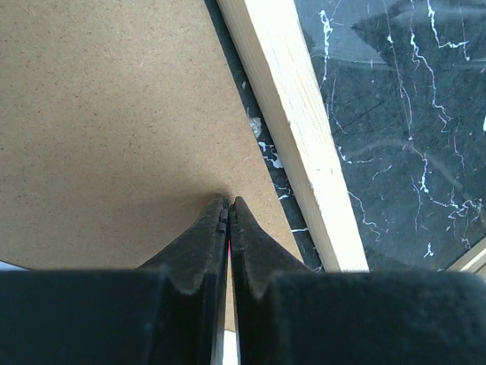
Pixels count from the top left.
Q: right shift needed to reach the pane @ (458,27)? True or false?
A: True.
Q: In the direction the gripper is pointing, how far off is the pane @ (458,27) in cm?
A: 7.6
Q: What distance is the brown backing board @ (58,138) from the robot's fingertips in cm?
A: 6.6
